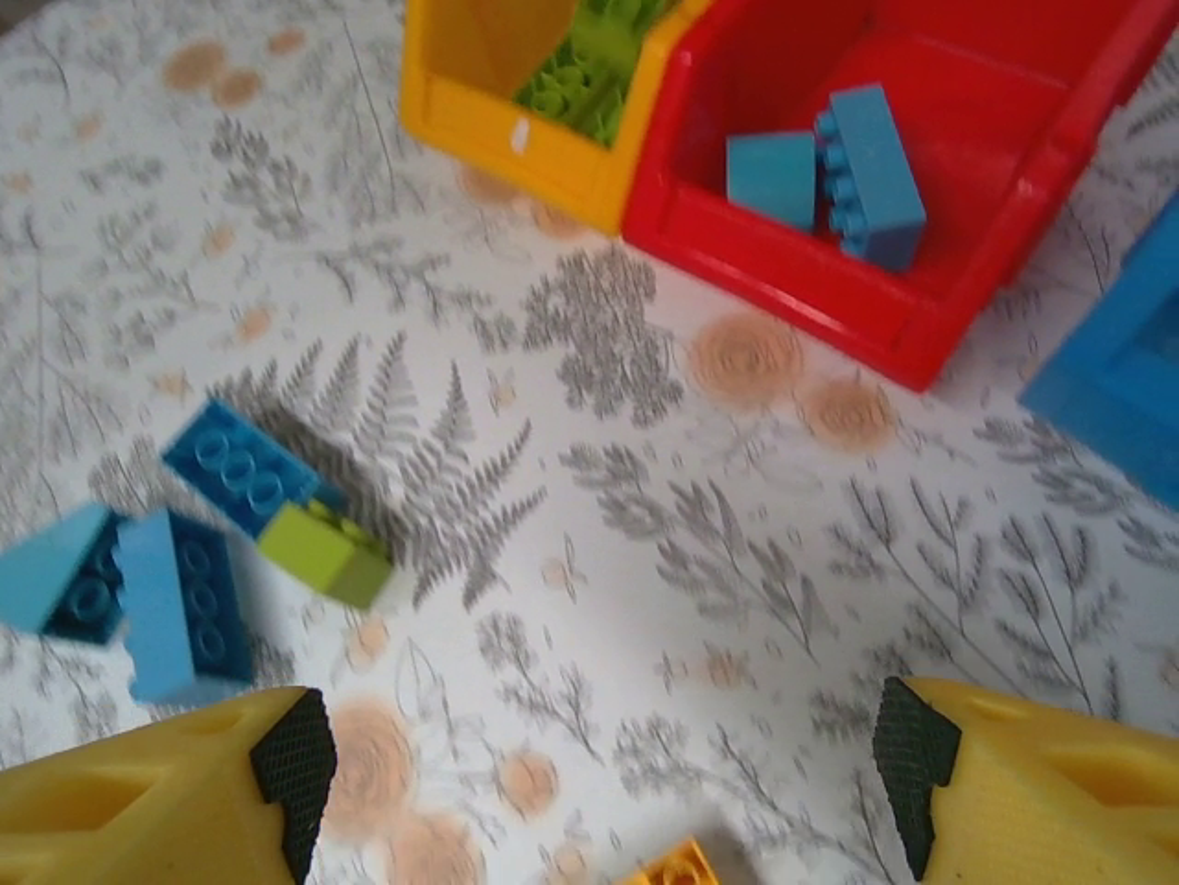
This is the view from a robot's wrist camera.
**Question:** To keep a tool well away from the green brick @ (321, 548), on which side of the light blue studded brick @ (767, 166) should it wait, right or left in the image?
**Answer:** right

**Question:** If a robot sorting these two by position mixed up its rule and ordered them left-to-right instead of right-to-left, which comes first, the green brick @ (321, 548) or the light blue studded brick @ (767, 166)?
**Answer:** the green brick

